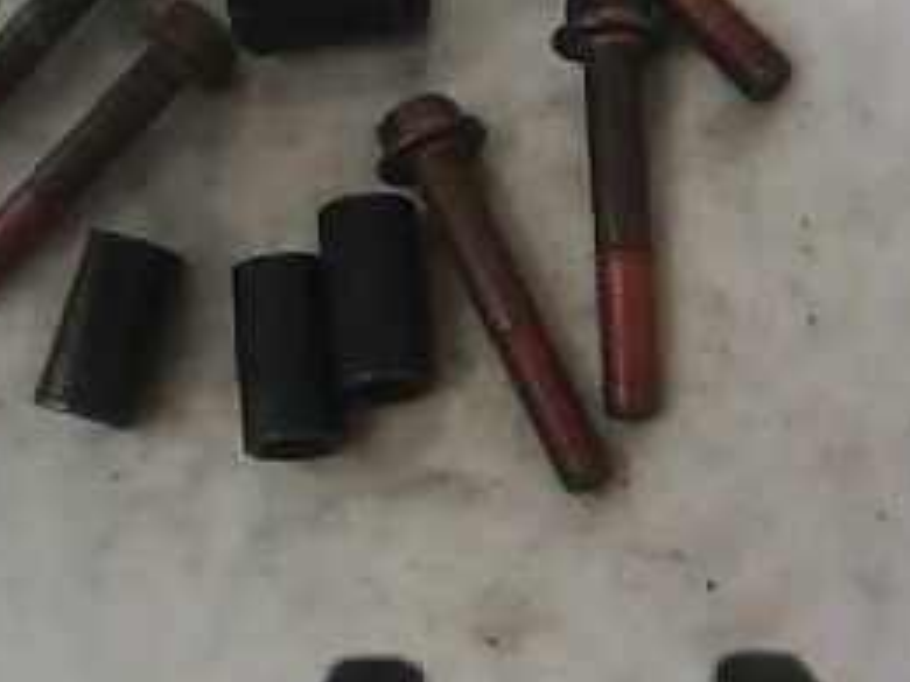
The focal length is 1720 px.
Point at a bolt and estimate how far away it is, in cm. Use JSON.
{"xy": [432, 145], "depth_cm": 29.9}
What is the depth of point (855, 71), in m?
0.290
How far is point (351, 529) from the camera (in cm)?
30.0
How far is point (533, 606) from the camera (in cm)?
28.5
